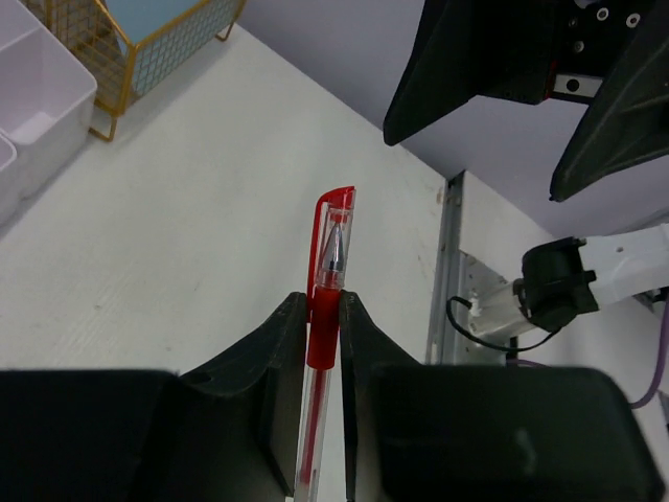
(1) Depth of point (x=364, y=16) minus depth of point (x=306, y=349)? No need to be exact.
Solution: 17 in
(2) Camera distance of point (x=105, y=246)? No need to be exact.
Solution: 14 in
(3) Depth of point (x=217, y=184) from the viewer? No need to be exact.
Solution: 17 in
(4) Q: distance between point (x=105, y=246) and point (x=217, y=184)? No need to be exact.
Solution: 5 in
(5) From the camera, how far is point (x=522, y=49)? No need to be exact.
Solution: 8 in
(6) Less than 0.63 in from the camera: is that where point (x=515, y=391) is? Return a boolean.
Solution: false
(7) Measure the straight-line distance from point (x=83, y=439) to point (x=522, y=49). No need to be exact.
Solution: 9 in
